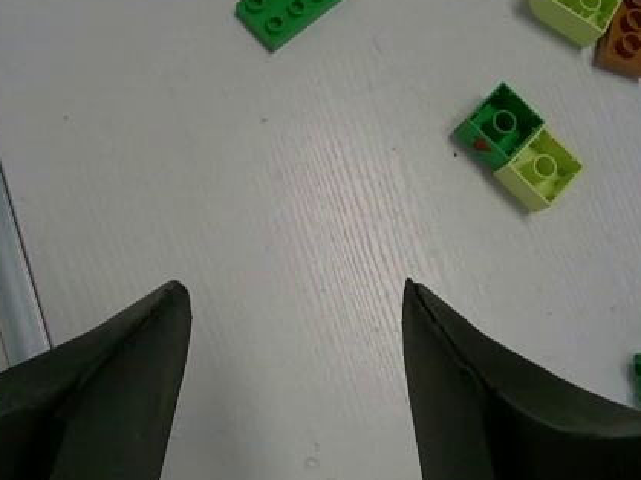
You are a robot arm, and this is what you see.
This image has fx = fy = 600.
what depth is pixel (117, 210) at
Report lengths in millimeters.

Pixel (117, 210) sits about 305mm away.

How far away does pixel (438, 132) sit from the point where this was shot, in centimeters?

Depth: 33.4cm.

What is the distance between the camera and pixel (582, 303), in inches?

It's 12.9in away.

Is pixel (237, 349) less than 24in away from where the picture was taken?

yes

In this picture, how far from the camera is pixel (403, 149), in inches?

Roughly 13.0in.

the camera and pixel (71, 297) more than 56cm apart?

no

